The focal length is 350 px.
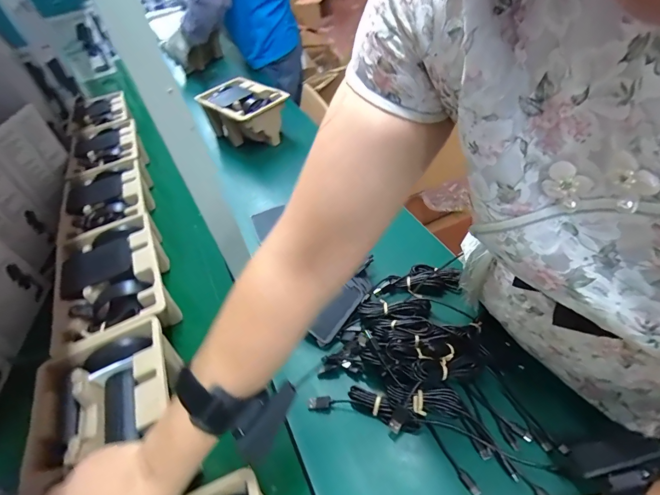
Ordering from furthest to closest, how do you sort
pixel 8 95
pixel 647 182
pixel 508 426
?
1. pixel 8 95
2. pixel 508 426
3. pixel 647 182

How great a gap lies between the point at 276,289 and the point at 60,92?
1.250m

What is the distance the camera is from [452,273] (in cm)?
53.9

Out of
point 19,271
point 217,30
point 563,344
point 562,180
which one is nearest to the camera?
point 562,180

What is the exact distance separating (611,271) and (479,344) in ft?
0.934

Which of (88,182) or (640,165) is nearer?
(640,165)

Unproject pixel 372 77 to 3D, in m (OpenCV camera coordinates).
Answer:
(0.026, -0.105, 0.219)

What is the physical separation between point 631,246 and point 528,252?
4.9 centimetres

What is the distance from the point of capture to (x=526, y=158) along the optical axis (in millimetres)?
199

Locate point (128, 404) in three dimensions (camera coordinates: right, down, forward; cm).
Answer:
(-24.8, 19.4, 43.7)

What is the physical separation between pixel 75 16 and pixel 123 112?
0.791 m

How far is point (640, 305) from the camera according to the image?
203 mm

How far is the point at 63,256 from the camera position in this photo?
56.3 cm

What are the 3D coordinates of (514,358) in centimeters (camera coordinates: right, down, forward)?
(23.6, 14.2, 45.3)

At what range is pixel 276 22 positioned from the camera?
1182mm

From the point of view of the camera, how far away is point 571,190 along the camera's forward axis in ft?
0.625

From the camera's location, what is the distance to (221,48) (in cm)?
142.3

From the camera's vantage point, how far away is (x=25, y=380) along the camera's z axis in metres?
0.563

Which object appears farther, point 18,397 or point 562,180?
point 18,397

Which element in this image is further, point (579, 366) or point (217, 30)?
point (217, 30)

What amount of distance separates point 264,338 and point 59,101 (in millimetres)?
1247

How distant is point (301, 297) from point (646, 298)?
21.9cm

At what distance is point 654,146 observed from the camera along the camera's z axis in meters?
0.151
